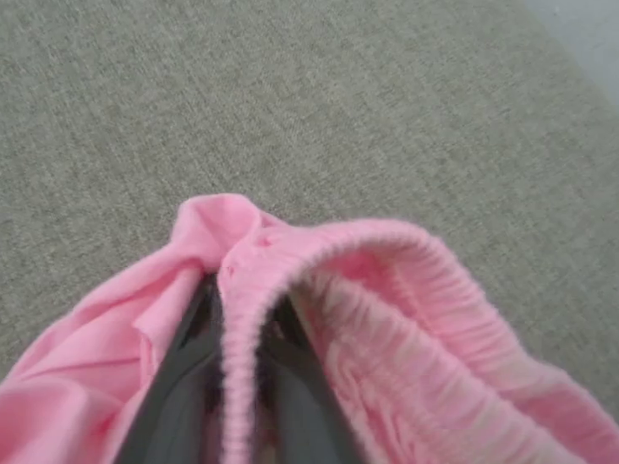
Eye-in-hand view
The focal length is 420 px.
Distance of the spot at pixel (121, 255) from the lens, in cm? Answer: around 11.2 centimetres
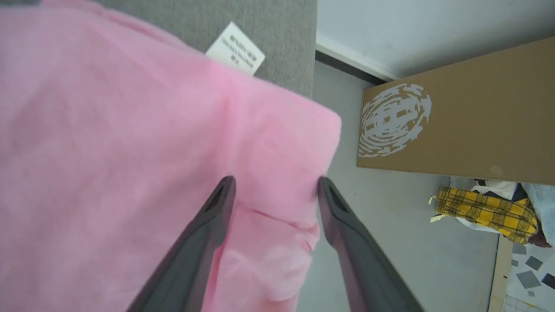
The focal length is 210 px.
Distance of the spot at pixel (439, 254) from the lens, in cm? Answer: around 85.8 centimetres
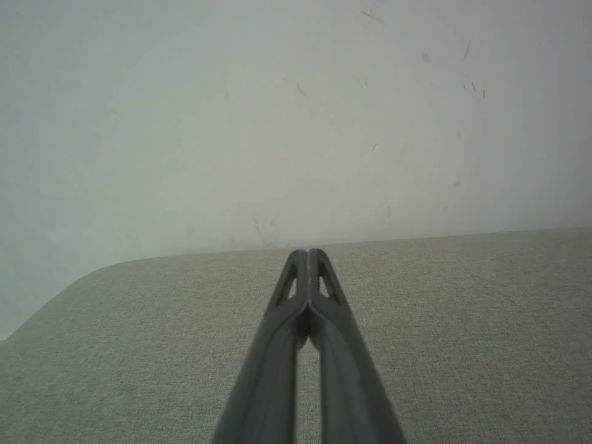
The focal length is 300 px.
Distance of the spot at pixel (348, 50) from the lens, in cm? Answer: around 44.1 centimetres
